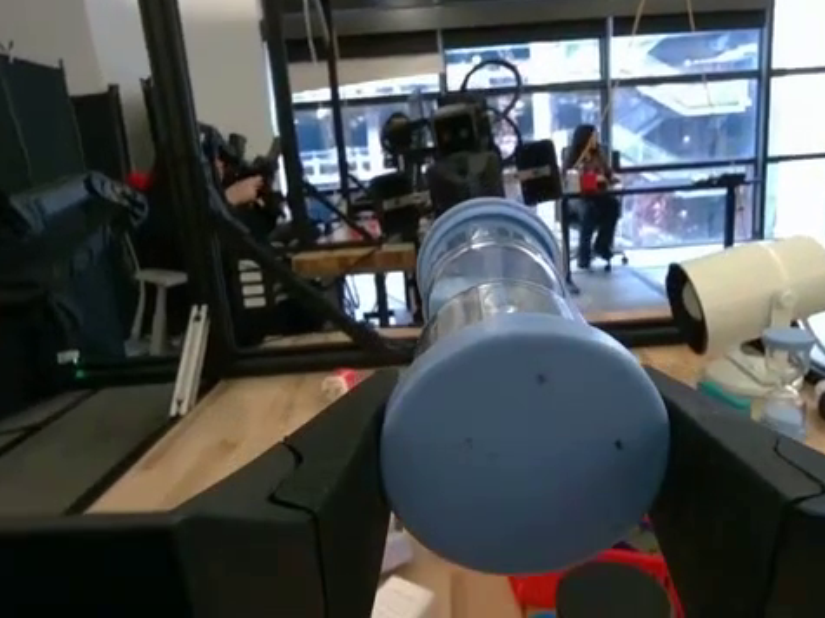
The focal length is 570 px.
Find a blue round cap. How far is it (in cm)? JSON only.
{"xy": [525, 445], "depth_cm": 8.2}
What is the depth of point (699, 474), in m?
0.08
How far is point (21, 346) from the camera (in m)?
0.77
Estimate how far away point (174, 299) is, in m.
2.07
